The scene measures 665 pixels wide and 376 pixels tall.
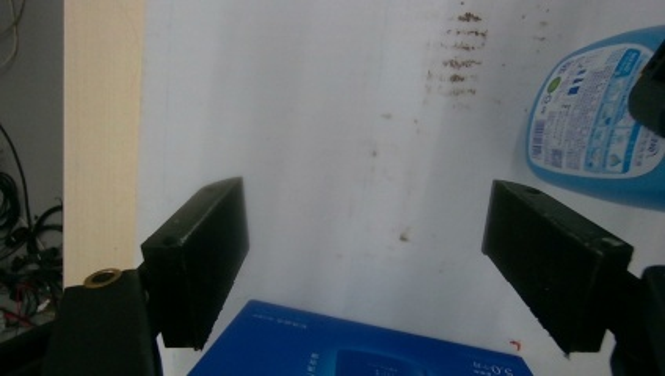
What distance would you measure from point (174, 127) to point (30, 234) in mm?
1220

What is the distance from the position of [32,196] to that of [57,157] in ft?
0.551

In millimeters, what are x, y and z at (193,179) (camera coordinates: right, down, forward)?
(-125, -8, 305)

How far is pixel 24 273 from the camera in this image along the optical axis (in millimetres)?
1154

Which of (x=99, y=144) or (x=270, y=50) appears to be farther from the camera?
(x=99, y=144)

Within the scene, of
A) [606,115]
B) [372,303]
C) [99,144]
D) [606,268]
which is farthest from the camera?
[99,144]

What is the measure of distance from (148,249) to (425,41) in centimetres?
25.8

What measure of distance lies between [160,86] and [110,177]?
11.4cm

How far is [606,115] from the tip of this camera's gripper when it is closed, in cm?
13.6

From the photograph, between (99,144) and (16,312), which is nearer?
(99,144)

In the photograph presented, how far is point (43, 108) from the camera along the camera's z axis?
106.3cm

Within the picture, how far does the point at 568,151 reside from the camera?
0.607ft

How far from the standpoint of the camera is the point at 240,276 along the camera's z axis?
1.031 ft

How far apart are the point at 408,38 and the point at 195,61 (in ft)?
0.584

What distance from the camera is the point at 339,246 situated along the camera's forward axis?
29.8cm

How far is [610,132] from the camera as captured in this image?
15.6 cm

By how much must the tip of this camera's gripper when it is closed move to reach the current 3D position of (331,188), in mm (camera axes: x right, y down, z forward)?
(-11, -7, 177)

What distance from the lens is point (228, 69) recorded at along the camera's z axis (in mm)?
286

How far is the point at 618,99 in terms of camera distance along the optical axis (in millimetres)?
155

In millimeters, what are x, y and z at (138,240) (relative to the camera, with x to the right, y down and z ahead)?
(-184, 50, 322)

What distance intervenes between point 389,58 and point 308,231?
158 mm

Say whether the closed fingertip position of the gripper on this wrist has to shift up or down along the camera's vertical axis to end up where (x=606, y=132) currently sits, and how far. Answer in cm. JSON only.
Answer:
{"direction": "up", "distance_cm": 3.4}

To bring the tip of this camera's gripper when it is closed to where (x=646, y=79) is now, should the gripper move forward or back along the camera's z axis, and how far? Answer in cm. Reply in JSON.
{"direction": "forward", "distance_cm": 2.1}

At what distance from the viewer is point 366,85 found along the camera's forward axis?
10.80 inches

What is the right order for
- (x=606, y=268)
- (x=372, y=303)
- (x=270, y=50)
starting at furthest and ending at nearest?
1. (x=372, y=303)
2. (x=270, y=50)
3. (x=606, y=268)

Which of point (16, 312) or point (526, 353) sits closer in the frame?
point (526, 353)

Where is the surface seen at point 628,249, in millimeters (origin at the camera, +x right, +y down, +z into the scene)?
(53, 11, 61)
